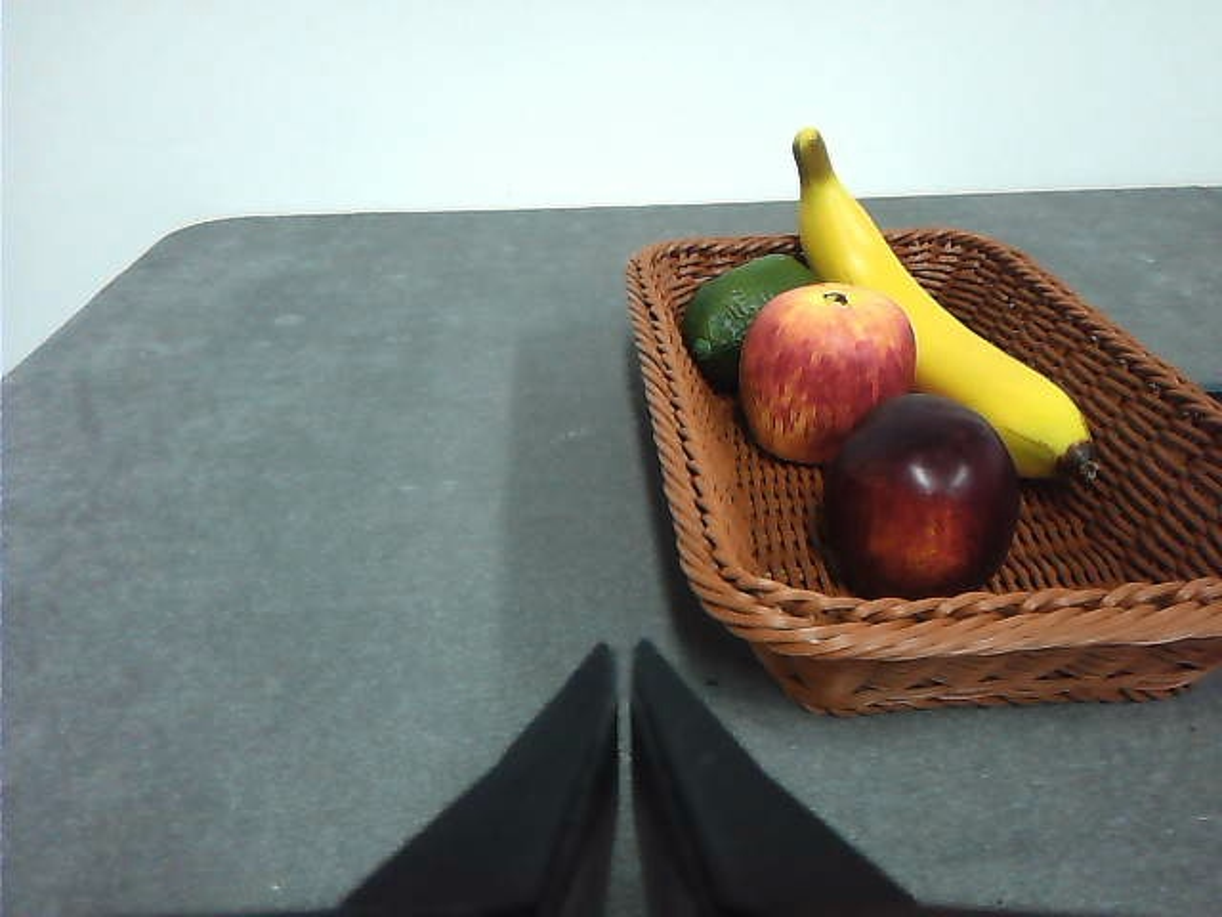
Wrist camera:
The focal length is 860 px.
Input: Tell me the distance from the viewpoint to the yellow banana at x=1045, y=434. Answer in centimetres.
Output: Estimated at 32.0 cm.
